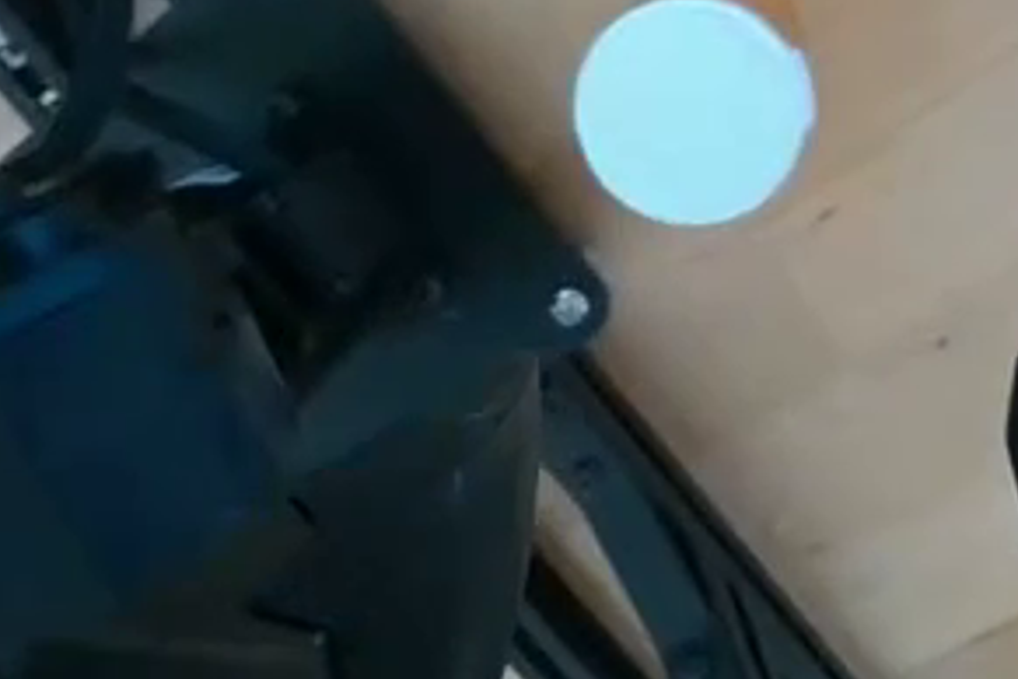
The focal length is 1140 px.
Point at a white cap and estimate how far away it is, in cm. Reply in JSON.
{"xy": [694, 110], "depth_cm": 22.3}
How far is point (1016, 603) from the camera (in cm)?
32.8
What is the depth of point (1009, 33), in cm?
27.3
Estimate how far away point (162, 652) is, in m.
0.043
